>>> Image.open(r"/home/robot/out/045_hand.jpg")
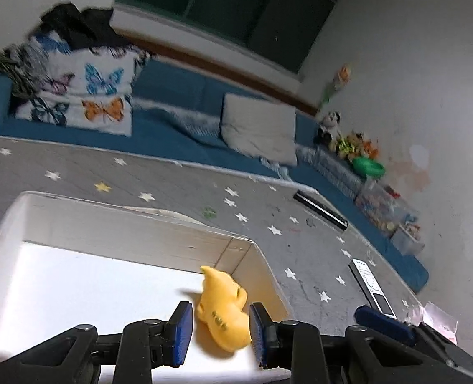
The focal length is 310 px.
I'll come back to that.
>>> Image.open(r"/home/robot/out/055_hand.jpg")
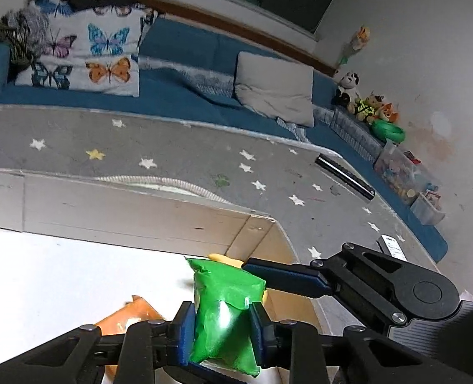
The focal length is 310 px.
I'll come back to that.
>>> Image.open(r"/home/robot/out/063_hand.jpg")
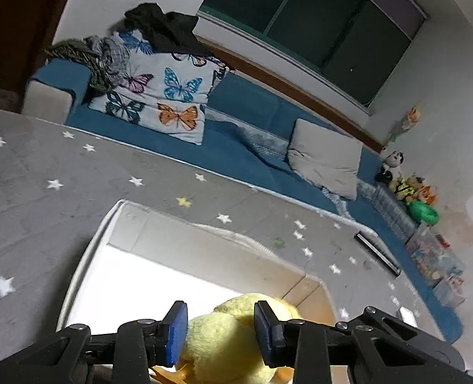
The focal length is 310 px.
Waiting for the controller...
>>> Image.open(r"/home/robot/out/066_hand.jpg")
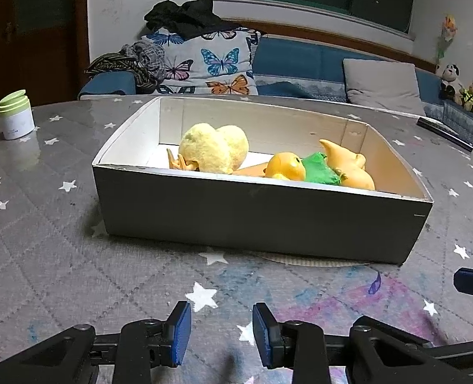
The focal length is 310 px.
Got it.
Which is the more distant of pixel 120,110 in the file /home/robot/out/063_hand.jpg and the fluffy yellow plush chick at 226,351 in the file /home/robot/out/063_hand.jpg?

That's pixel 120,110 in the file /home/robot/out/063_hand.jpg.

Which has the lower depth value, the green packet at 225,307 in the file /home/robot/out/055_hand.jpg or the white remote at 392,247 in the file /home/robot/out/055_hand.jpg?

Pretty sure it's the green packet.

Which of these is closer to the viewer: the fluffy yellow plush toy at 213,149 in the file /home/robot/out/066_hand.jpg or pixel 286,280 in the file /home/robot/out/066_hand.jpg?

Looks like pixel 286,280 in the file /home/robot/out/066_hand.jpg.

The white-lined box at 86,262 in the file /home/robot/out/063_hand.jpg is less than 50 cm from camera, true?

yep

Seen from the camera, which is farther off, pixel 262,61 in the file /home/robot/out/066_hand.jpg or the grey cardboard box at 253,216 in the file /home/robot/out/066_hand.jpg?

Farther: pixel 262,61 in the file /home/robot/out/066_hand.jpg

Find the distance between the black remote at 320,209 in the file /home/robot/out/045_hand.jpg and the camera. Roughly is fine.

Roughly 77 cm from the viewpoint.

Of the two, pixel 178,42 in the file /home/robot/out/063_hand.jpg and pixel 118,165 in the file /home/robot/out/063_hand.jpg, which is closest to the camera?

Looks like pixel 118,165 in the file /home/robot/out/063_hand.jpg.

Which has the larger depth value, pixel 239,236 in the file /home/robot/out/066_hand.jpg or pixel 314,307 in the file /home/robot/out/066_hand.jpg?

I think pixel 239,236 in the file /home/robot/out/066_hand.jpg.

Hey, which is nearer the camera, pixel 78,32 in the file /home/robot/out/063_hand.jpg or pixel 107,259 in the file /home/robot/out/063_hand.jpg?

That's pixel 107,259 in the file /home/robot/out/063_hand.jpg.

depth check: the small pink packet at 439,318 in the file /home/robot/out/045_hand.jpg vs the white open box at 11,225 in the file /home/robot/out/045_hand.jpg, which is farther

The farther one is the small pink packet.

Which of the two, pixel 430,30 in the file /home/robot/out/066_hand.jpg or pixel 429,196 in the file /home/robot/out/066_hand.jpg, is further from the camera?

It would be pixel 430,30 in the file /home/robot/out/066_hand.jpg.

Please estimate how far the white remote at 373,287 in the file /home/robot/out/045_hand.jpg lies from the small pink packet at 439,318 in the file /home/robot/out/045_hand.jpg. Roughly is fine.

approx 15 cm

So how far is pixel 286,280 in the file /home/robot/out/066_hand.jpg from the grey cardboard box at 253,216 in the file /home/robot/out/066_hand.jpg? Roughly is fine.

About 6 cm, straight-line.

